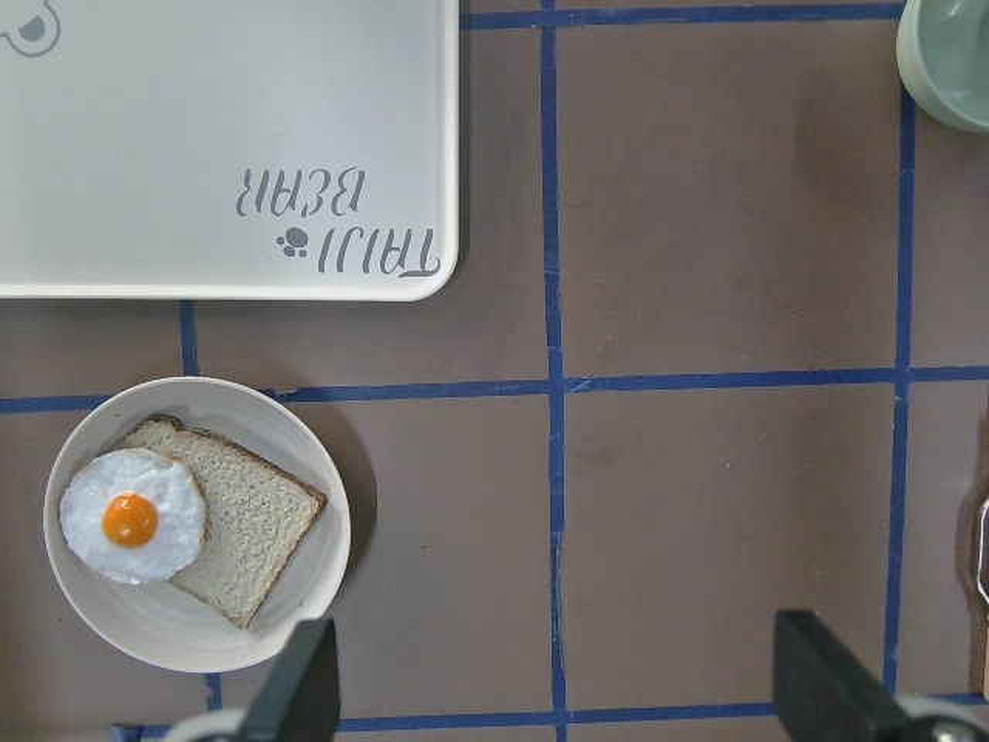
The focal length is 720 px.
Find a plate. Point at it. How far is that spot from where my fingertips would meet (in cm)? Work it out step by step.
Where the fingertips would meet: pixel (550, 629), depth ≈ 16.0 cm
Plate: pixel (159, 625), depth ≈ 48.8 cm
Forward = object depth − fingertip depth = 48.8 − 16.0 = 32.8 cm
Right of the fingertips ≈ -24.1 cm
Down from the fingertips ≈ 11.5 cm
Distance = √(forward² + right² + down²) = √(32.8² + (-24.1)² + 11.5²) = 42.3 cm
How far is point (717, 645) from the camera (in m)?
0.510
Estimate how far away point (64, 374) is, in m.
0.481
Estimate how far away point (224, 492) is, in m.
0.472
